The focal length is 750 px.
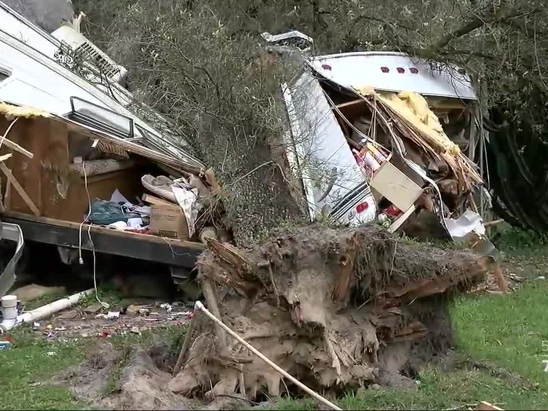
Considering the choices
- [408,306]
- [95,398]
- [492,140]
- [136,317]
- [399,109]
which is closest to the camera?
[95,398]

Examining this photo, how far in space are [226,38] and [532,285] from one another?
180 inches

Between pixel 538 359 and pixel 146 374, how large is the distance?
2975mm

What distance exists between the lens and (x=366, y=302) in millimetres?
5323

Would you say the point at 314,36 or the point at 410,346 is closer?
the point at 410,346

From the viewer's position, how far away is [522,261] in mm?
10544

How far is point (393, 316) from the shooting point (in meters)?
5.43

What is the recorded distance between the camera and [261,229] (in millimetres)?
7127

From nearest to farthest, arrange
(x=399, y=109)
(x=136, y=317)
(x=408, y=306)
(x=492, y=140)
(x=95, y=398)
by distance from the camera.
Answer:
1. (x=95, y=398)
2. (x=408, y=306)
3. (x=136, y=317)
4. (x=399, y=109)
5. (x=492, y=140)

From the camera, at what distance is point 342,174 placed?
8053mm

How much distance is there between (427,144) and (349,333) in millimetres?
4587

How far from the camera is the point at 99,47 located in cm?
1231

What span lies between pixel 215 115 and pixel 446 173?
10.8 feet

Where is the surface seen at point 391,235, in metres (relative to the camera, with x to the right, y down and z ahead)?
(0.81, 0.21, 5.20)

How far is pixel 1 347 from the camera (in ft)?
20.7

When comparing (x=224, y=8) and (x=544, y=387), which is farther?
(x=224, y=8)

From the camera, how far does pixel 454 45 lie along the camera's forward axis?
1019 cm

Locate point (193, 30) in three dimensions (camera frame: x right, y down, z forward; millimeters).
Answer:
(-924, -2004, 8679)

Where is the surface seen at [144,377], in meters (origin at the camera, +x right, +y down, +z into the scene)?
(-0.84, 1.11, 4.92)

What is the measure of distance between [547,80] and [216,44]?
4.49m

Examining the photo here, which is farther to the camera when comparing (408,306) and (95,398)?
(408,306)

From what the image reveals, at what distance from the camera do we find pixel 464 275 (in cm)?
541

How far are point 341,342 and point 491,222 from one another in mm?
6455
